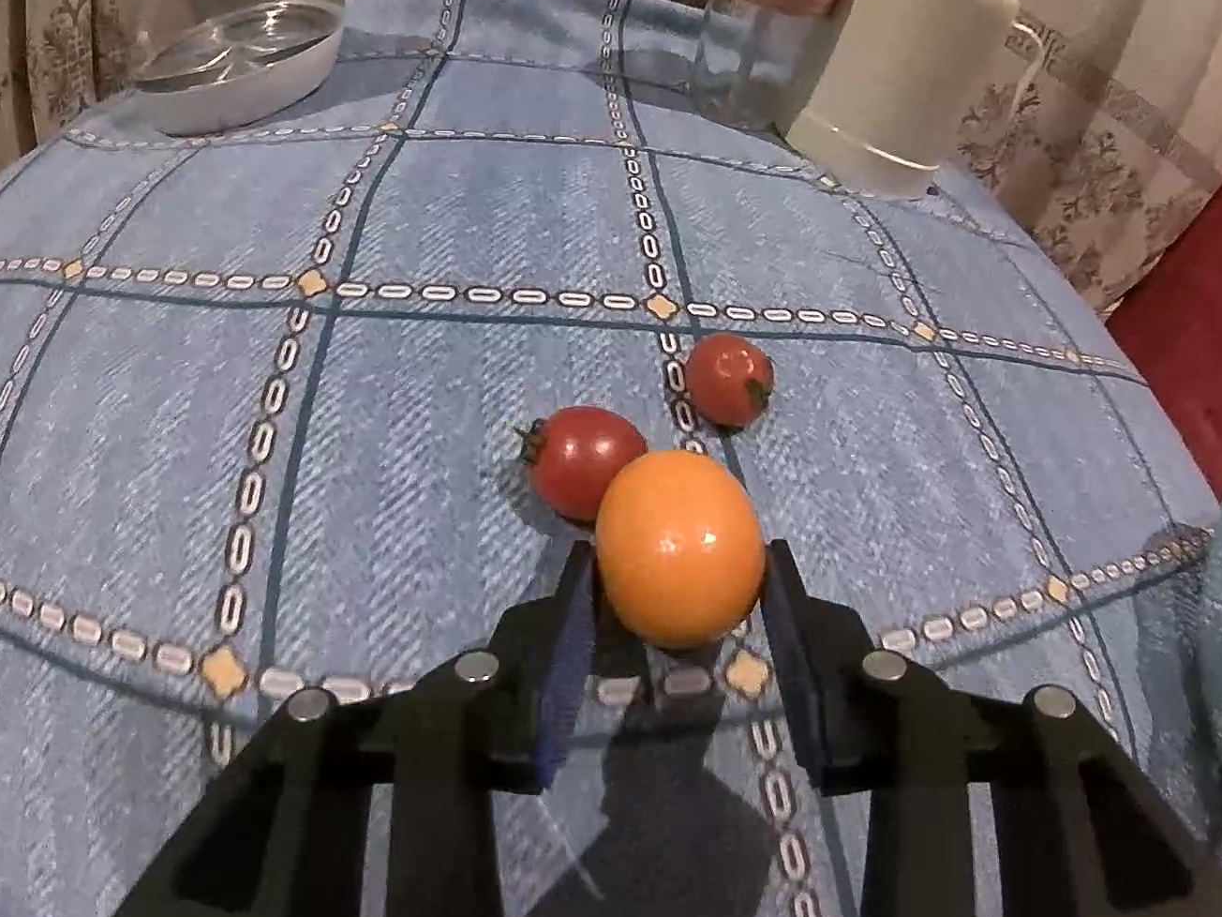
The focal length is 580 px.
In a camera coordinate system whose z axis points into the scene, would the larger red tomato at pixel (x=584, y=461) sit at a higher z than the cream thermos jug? no
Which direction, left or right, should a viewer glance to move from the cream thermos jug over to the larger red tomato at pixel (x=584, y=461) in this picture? left
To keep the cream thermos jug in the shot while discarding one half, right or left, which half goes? left
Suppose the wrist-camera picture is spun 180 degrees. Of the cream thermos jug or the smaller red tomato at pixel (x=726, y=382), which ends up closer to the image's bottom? the cream thermos jug
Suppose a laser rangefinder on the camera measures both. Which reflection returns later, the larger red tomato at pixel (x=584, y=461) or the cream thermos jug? the cream thermos jug
